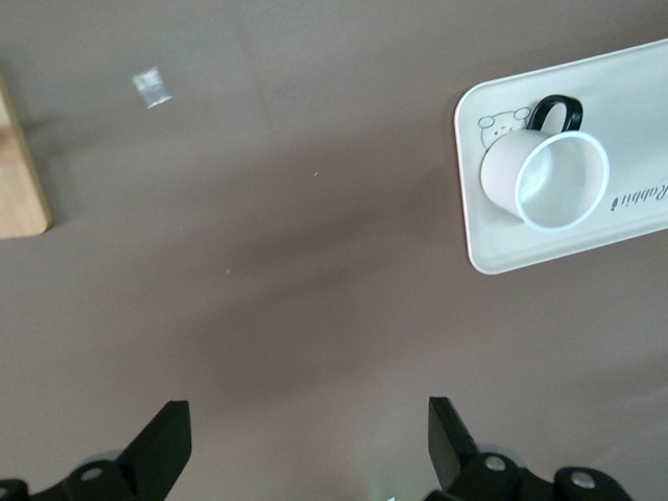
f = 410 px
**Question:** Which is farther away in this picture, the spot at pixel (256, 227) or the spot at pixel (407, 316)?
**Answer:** The spot at pixel (407, 316).

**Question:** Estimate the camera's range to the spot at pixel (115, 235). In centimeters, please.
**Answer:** 42.0 centimeters.

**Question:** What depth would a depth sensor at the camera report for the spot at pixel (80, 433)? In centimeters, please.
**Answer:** 50.1 centimeters.

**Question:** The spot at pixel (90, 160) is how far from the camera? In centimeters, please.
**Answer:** 39.2 centimeters.

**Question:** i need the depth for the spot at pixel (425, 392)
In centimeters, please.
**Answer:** 55.3 centimeters.

